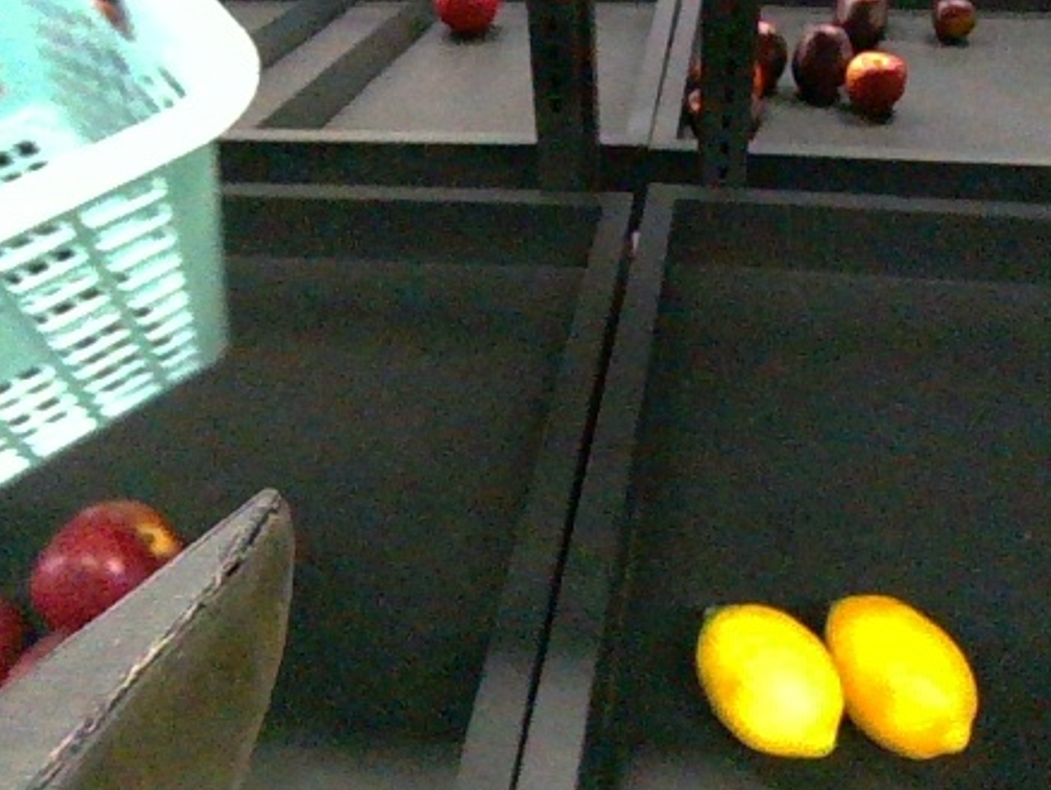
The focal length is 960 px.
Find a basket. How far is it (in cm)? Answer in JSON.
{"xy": [73, 234], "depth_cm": 33.4}
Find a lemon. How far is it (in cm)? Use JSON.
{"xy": [910, 690], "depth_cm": 48.3}
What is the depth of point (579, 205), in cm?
87.8
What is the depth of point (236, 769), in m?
0.088
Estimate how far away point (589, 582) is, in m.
0.534
